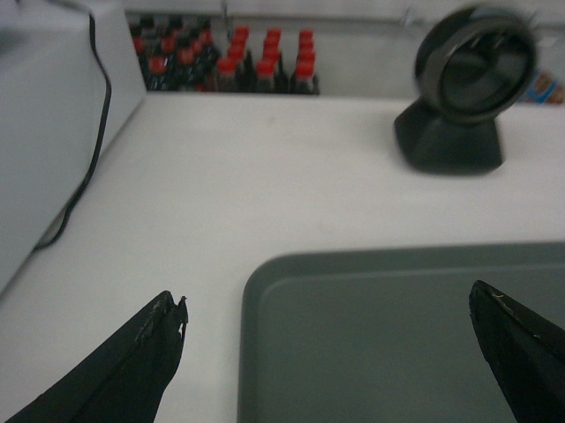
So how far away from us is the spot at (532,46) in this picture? about 0.277 m
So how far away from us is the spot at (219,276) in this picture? about 0.248 m
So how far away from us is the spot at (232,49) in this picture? about 0.690 m
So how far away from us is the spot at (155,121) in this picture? about 0.407 m
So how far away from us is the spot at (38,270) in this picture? about 0.248 m
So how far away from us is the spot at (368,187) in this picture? about 0.327 m
